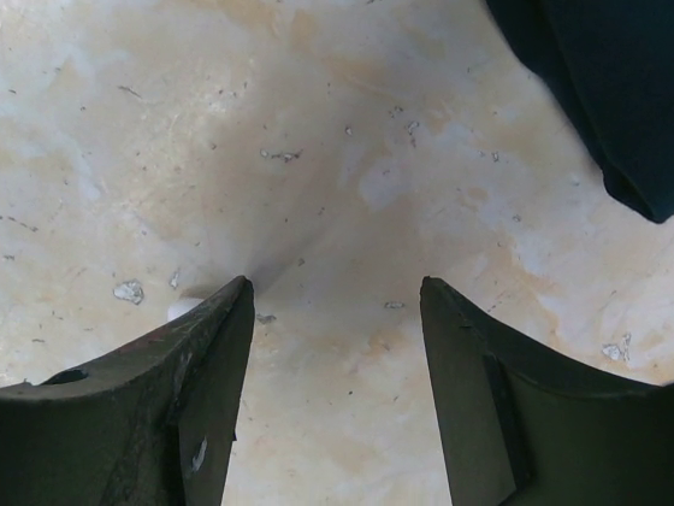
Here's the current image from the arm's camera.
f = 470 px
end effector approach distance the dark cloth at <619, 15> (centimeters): 2.7
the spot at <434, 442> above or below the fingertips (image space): below
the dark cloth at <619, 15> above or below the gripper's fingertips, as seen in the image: above
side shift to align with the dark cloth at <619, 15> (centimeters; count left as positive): -6.6
